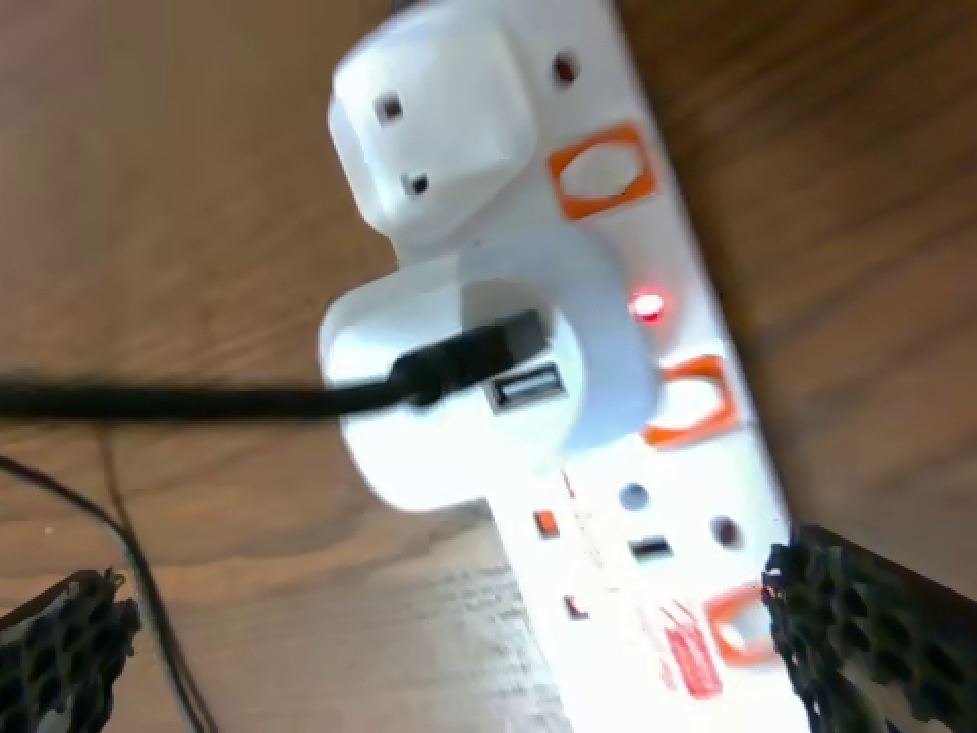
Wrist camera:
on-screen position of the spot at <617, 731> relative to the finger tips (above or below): below
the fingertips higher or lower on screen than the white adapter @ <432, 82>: lower
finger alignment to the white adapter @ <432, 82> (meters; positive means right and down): [0.002, -0.067]
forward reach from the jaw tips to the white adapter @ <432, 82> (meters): 0.091
